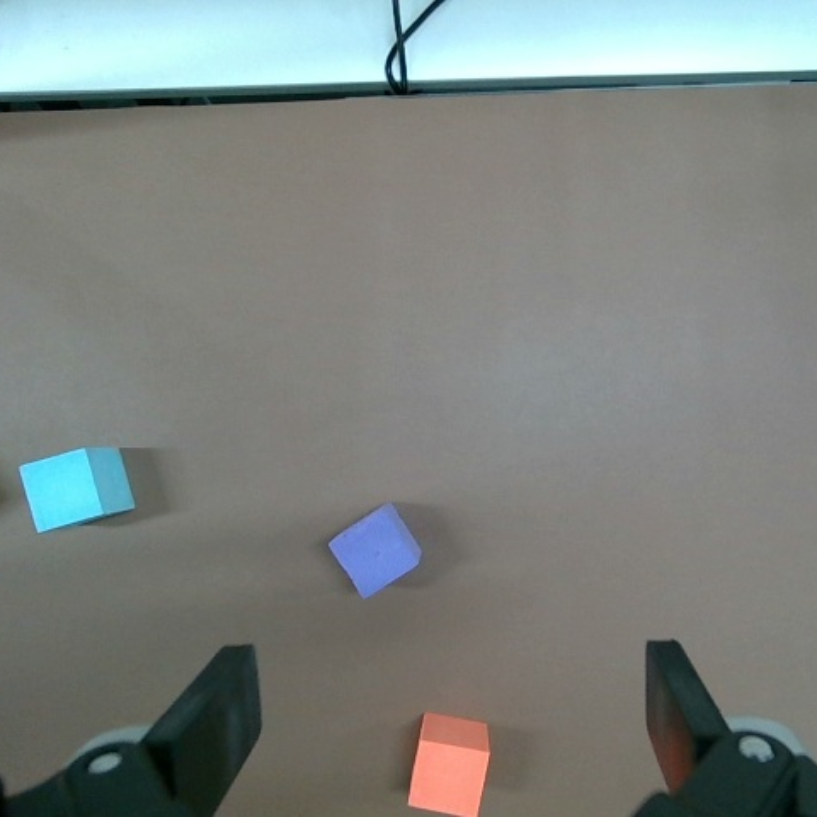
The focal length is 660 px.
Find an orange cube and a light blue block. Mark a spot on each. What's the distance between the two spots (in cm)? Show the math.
Orange cube: pixel (453, 744), depth ≈ 58.5 cm
Light blue block: pixel (79, 485), depth ≈ 56.8 cm
Gap in the image plane ≈ 40.0 cm
Depth gap = 58.5 - 56.8 = 1.7 cm
Distance = sqrt(gap in the image plane^2 + depth gap^2) = sqrt(40.0^2 + 1.7^2) = 40.0 cm
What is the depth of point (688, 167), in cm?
65.4
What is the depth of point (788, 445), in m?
0.650
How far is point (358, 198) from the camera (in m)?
0.644
